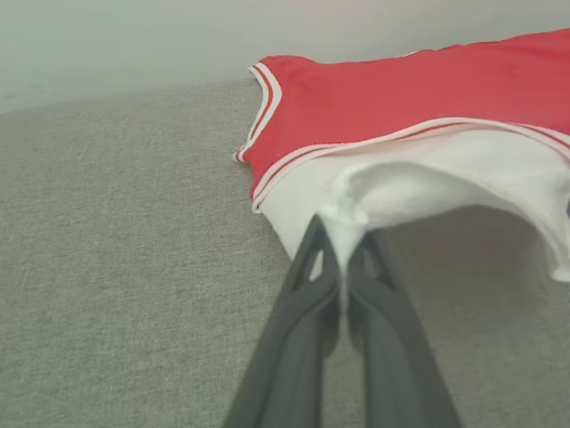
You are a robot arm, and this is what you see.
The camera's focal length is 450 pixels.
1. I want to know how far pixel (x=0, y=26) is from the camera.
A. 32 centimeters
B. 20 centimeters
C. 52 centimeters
C
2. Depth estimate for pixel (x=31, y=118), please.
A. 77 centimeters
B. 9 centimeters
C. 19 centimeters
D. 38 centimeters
D
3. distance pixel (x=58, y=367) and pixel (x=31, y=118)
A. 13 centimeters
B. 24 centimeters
B
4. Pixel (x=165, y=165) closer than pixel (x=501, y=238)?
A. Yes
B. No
B
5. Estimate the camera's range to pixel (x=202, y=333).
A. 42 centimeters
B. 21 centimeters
B
